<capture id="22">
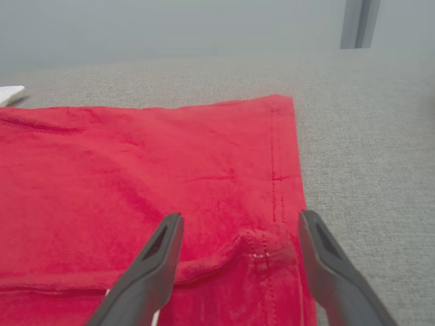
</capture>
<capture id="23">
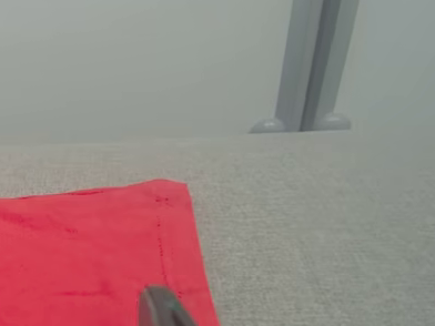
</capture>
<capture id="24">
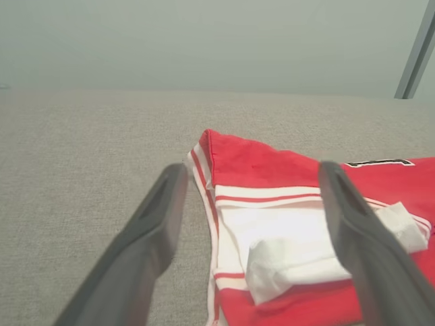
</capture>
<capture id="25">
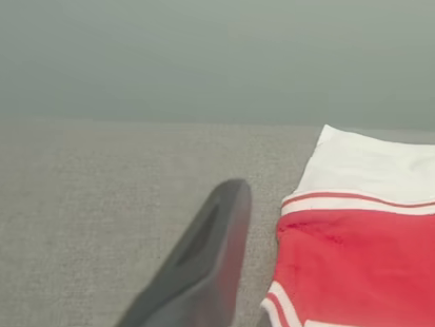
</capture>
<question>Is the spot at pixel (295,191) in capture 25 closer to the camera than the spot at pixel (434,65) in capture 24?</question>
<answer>Yes</answer>
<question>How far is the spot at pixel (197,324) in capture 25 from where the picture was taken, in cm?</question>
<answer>8.2 cm</answer>
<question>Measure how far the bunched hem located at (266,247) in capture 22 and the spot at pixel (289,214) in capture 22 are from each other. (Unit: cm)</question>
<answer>3.1 cm</answer>
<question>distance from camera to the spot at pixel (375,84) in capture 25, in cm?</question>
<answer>70.2 cm</answer>
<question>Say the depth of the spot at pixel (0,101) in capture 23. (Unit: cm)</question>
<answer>64.6 cm</answer>
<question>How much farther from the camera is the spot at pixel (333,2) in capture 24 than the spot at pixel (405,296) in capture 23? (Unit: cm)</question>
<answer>44.7 cm</answer>
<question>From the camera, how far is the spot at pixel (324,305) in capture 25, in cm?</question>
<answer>23.6 cm</answer>
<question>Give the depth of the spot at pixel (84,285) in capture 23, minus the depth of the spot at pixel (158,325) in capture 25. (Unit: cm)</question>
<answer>15.1 cm</answer>
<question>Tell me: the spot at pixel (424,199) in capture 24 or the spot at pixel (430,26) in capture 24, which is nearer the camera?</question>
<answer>The spot at pixel (424,199) in capture 24</answer>
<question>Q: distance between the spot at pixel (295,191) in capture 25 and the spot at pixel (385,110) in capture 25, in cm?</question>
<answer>46.1 cm</answer>
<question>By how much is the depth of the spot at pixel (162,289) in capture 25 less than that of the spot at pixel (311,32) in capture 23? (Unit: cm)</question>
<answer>59.1 cm</answer>
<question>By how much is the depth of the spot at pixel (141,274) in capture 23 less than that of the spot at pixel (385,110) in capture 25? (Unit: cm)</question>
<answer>48.6 cm</answer>
